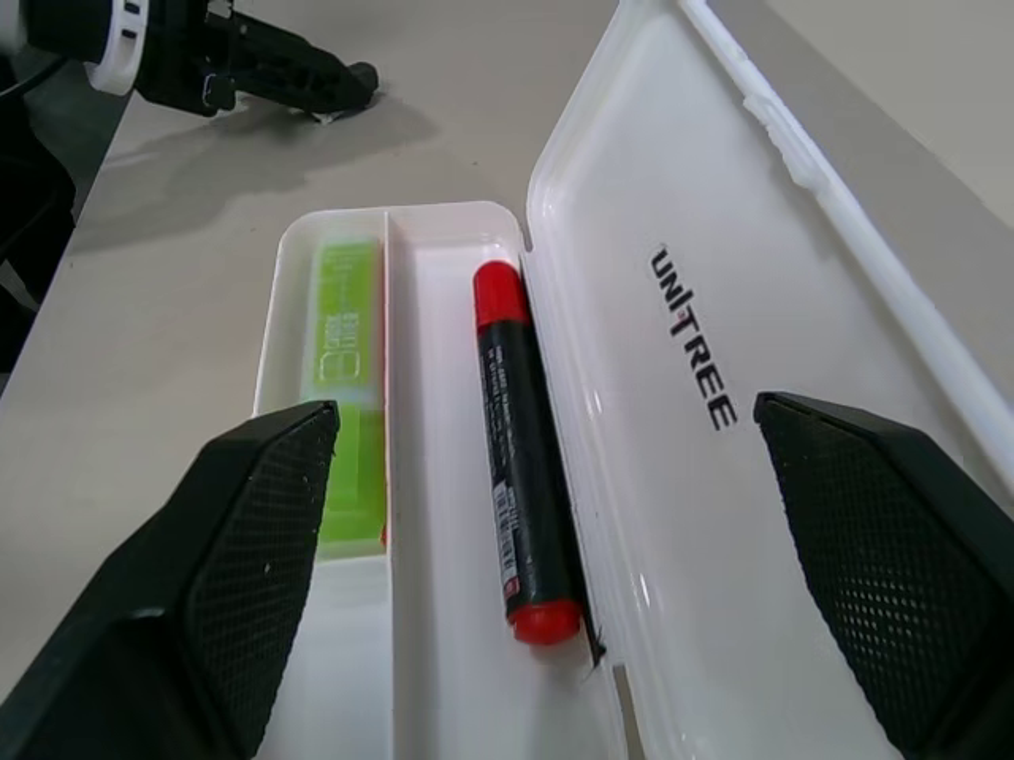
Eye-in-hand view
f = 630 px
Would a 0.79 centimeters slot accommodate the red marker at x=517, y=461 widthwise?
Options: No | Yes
No
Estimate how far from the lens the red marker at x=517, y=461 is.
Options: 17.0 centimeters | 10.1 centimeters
17.0 centimeters
